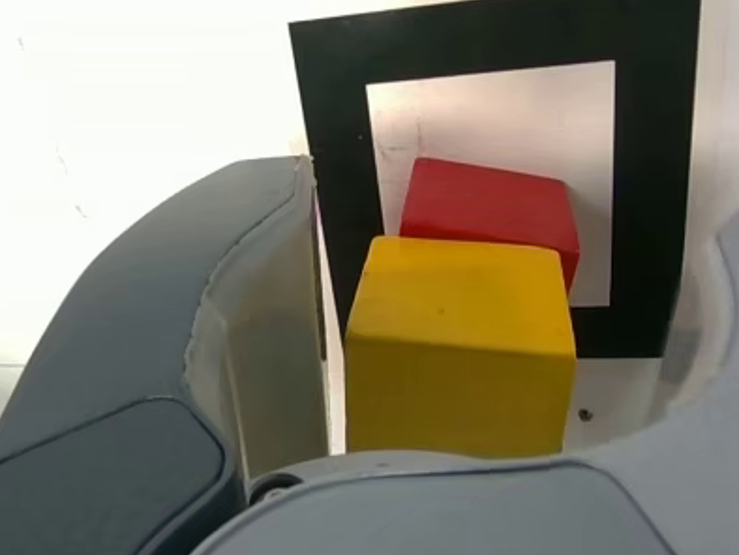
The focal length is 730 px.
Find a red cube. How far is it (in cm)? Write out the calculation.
Location: (494, 203)
Edges: (409, 185), (579, 239)
Apparent size = √((579 − 409)² + (239 − 185)²) = 178 px
Real size ≈ 4.2 cm
Distance = focal length × real size ÷ apparent size = 730 × 4.2 ÷ 178 = 17.2 cm
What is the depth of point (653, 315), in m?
0.204
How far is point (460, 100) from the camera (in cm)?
18.8
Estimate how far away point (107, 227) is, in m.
0.231
